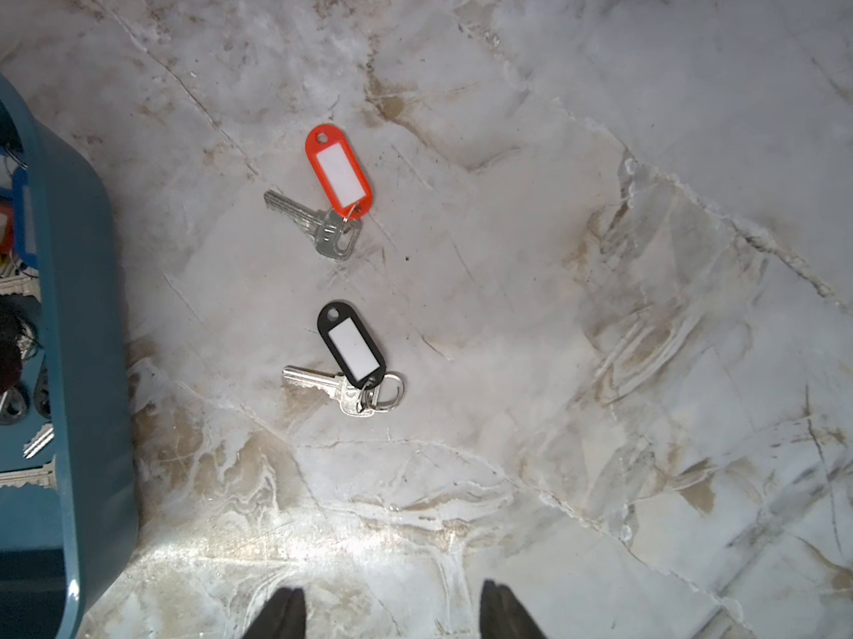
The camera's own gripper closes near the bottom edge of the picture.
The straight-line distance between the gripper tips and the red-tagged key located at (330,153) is 20.3 centimetres.
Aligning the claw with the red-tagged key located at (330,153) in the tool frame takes 3.6 centimetres to the left and 8.4 centimetres up.
